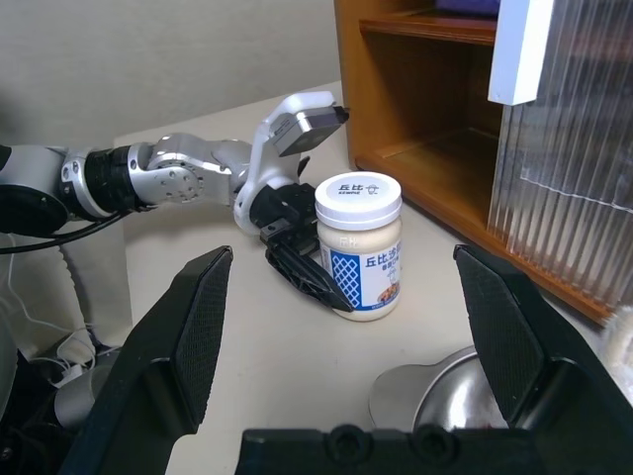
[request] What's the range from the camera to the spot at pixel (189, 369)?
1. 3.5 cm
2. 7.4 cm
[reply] 2. 7.4 cm
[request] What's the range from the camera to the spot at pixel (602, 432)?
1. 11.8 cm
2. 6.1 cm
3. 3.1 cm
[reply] 2. 6.1 cm
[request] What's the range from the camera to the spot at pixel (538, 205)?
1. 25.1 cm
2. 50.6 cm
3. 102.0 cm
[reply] 1. 25.1 cm
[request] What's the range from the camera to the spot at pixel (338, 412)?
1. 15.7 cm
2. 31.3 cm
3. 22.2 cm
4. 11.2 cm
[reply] 3. 22.2 cm
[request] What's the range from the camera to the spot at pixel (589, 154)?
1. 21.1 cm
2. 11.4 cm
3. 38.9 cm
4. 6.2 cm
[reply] 1. 21.1 cm
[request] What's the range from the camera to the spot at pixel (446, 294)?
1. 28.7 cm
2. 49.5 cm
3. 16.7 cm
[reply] 1. 28.7 cm
